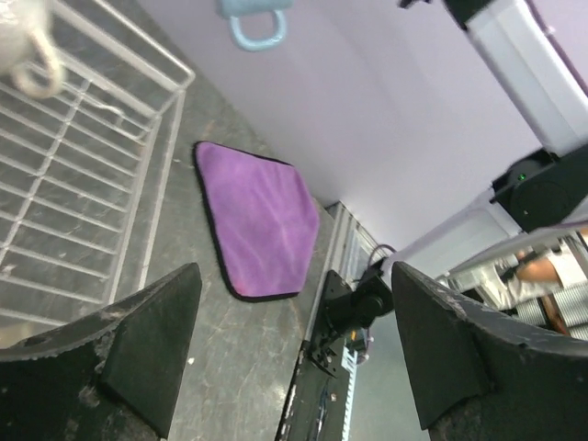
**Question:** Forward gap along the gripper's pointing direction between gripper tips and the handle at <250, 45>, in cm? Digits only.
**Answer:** 35.6

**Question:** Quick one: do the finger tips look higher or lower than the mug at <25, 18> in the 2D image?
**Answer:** lower

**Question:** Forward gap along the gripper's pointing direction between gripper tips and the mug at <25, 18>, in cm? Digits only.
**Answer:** 24.8

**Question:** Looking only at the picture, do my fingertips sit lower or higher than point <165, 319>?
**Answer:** higher

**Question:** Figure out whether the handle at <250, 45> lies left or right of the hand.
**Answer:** left

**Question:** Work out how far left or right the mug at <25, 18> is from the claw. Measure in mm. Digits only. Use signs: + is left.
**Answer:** +230

